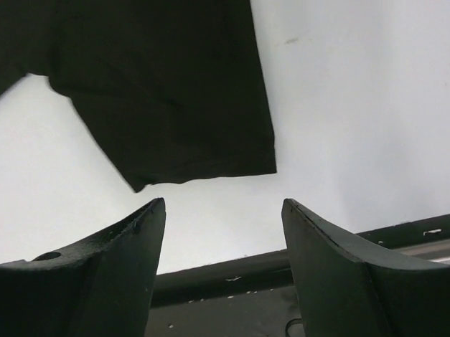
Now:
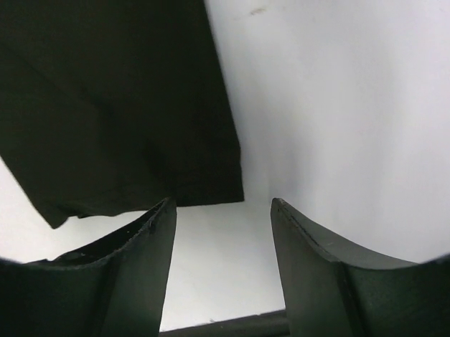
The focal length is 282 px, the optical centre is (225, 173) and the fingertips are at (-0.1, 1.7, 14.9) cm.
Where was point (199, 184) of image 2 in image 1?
[245, 161]
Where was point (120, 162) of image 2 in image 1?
[188, 146]
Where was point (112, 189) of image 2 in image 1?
[181, 165]
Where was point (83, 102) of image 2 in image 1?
[162, 102]
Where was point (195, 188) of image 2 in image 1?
[242, 164]
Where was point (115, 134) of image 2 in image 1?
[185, 126]
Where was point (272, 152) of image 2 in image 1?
[298, 138]
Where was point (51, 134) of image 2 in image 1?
[136, 125]
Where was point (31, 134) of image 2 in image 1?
[122, 125]
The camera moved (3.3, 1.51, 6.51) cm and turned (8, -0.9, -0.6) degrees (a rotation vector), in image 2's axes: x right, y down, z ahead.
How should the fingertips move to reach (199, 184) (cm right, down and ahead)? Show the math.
Match in image 1: (245, 161)
Lens distortion: small
Without the rotation = (245, 161) rotated by (-8, 0.9, 0.6) degrees = (249, 201)
Parallax in x = 249 − 199 = 50 px
Pixels from centre = 249 − 225 = 24 px
Depth = (focal length × move right − pixels from centre × move ahead) ÷ parallax = (282 × 3.3 − 24 × 6.51) ÷ 50 = (930.6 − 156.24) ÷ 50 = 774.36 ÷ 50 = 15.5 cm
Right of the camera = (x − centre x) × depth ÷ focal length = (199 − 225) × 15.5 ÷ 282 = -1.4 cm
Down from the camera = (y − centre y) × depth ÷ focal length = (184 − 173) × 15.5 ÷ 282 = 0.6 cm
Offset = (right, down, depth) − fingertips = (-1.4, 0.6, 15.5) − (-0.1, 1.7, 14.9) = (-1.3, -1.1, 0.6) cm
Would the fingertips close on that exact spot? maybe
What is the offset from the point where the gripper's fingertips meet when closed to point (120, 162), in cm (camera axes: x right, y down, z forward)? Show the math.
Match in image 1: (188, 146)
Lens distortion: small
Without the rotation = (188, 146) rotated by (-8, 0.9, 0.6) degrees = (193, 185)
Parallax in x = 193 − 120 = 73 px
Pixels from centre = 193 − 225 = -32 px
Depth = (focal length × move right − pixels from centre × move ahead) ÷ parallax = (282 × 3.3 − (-32) × 6.51) ÷ 73 = (930.6 − (-208.32)) ÷ 73 = 1138.92 ÷ 73 = 15.6 cm
Right of the camera = (x − centre x) × depth ÷ focal length = (120 − 225) × 15.6 ÷ 282 = -5.8 cm
Down from the camera = (y − centre y) × depth ÷ focal length = (162 − 173) × 15.6 ÷ 282 = -0.6 cm
Offset = (right, down, depth) − fingertips = (-5.8, -0.6, 15.6) − (-0.1, 1.7, 14.9) = (-5.7, -2.3, 0.7) cm
Would the fingertips close on that exact spot? no
